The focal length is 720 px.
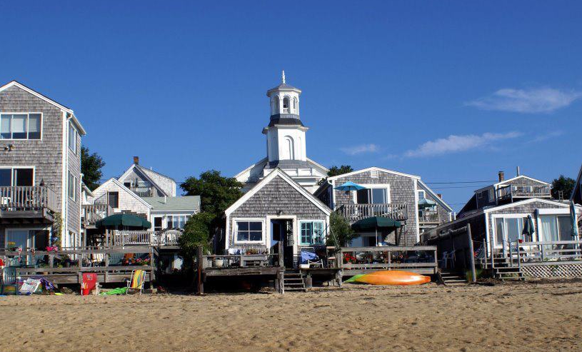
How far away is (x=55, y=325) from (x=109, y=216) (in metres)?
17.1

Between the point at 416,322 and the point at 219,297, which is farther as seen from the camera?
the point at 219,297

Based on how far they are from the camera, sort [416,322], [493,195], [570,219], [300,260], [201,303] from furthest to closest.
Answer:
[493,195]
[570,219]
[300,260]
[201,303]
[416,322]

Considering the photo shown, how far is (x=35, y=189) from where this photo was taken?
2996 centimetres

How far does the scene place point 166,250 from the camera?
39324mm

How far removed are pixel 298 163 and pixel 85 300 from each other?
1775 inches

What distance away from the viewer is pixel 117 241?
38.0 metres

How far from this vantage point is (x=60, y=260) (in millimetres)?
27761

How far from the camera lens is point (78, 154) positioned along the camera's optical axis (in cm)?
3628

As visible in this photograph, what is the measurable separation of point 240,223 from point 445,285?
10008 millimetres

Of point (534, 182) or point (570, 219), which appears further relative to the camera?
point (534, 182)

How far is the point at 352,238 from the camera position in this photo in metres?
35.6

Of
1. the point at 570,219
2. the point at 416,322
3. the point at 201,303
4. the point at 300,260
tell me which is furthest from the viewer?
the point at 570,219

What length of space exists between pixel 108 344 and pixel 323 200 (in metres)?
27.8

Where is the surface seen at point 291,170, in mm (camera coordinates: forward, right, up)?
(65631, -1, 517)

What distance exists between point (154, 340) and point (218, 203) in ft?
138

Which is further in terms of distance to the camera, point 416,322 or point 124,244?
point 124,244

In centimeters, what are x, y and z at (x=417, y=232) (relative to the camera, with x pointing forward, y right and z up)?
(3936, 687, -307)

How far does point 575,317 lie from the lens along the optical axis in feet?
57.0

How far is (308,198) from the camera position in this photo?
109 feet

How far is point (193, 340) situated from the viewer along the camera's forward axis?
15175 mm

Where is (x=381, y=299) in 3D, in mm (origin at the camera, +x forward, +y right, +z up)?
(21227, 2661, -3626)

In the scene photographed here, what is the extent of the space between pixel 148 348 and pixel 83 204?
25602mm
